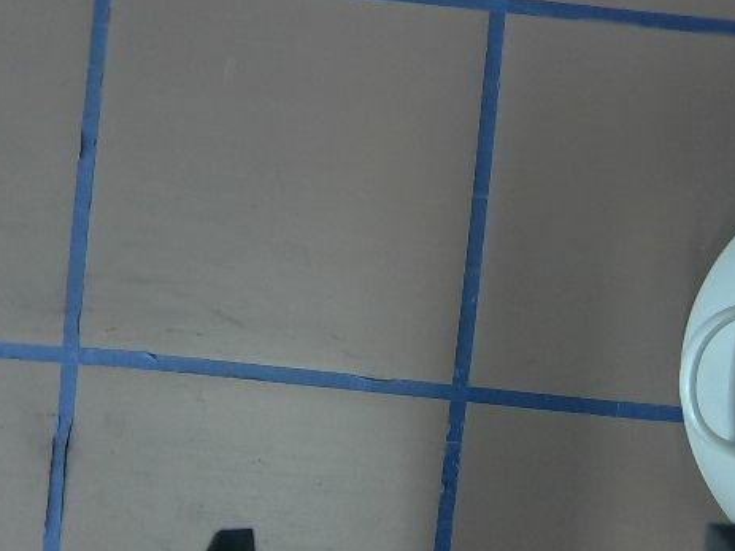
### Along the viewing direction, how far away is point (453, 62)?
44.6 cm

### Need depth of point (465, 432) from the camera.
44.9 cm

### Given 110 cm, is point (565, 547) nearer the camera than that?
yes

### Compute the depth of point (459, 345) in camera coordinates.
44.8 cm

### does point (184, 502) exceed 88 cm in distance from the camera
no

